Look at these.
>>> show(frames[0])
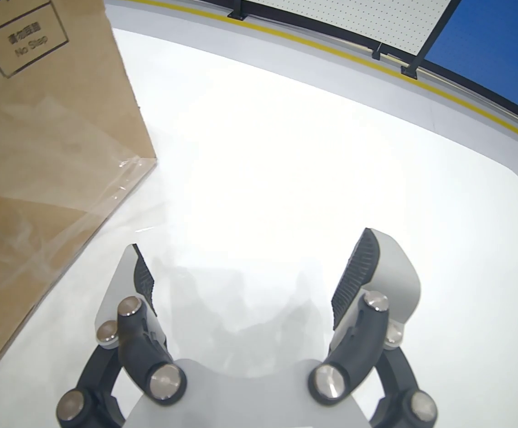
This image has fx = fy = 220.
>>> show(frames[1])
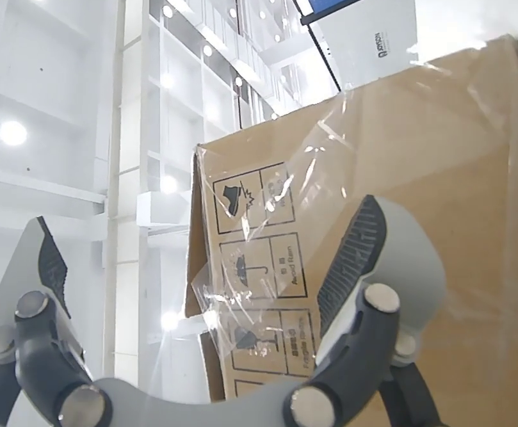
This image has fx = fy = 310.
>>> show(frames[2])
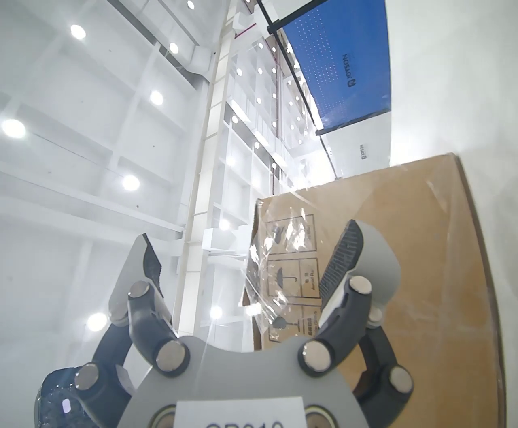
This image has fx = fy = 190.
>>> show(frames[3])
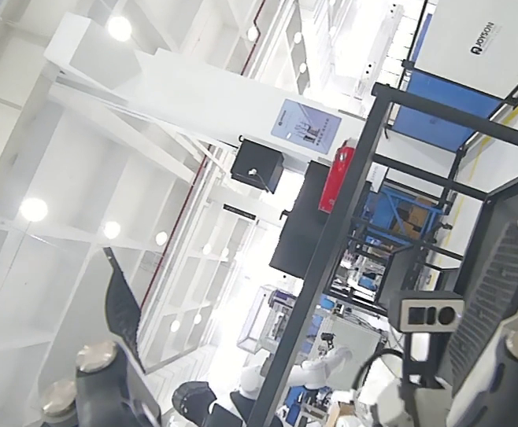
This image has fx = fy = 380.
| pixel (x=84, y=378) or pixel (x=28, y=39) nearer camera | pixel (x=84, y=378) |
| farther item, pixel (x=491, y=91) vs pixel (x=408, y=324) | pixel (x=491, y=91) |
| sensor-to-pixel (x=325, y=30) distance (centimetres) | 522 |
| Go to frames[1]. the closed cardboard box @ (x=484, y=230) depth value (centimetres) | 13 |
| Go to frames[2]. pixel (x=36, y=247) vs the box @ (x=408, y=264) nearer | box @ (x=408, y=264) |
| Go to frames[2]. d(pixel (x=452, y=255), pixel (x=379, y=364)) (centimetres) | 9 |
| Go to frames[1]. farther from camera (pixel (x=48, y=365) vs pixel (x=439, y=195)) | pixel (x=439, y=195) |
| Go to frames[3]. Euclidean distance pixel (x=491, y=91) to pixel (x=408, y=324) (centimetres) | 356 |
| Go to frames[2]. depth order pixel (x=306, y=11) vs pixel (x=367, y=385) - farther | pixel (x=306, y=11) |
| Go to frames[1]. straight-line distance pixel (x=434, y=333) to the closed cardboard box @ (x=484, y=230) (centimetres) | 4 |
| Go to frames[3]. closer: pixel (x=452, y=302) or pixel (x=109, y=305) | pixel (x=109, y=305) |
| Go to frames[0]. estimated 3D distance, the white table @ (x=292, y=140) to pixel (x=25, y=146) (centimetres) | 20 |
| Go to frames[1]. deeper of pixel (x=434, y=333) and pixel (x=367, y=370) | pixel (x=434, y=333) |
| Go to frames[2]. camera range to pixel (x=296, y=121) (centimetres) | 621 |
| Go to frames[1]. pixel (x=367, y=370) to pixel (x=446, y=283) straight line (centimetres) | 8 |
